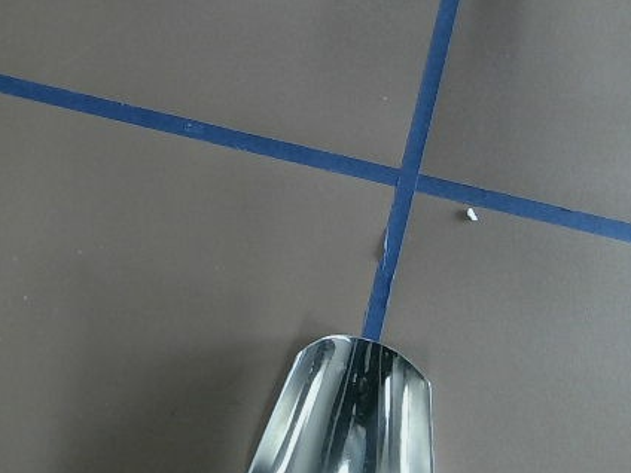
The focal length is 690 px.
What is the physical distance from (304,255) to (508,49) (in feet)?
0.530

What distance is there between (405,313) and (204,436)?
125 millimetres

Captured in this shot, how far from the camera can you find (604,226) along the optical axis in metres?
0.378

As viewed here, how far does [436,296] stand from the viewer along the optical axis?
0.373 m

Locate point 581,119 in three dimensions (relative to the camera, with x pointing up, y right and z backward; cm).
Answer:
(6.5, 14.7, -38.2)

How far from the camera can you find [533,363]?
37.1 cm

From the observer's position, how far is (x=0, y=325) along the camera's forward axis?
1.198ft

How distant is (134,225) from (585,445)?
26.9 centimetres

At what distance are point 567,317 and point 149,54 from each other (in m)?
0.270

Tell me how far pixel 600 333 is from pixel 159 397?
0.784 feet

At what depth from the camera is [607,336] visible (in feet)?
1.225

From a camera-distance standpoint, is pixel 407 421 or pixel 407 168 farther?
pixel 407 168

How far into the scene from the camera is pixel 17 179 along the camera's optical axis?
371 millimetres

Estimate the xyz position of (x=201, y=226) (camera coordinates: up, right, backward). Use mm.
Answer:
(5, -62, -372)

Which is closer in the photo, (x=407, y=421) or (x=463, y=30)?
(x=407, y=421)

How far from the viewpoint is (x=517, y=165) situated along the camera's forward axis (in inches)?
14.94

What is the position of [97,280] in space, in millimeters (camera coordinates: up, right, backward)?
(-24, -117, -369)

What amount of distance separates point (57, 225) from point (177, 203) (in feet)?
0.216

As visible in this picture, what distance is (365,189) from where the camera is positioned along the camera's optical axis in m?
0.376

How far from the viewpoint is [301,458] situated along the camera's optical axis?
341 mm

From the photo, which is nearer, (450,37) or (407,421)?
(407,421)
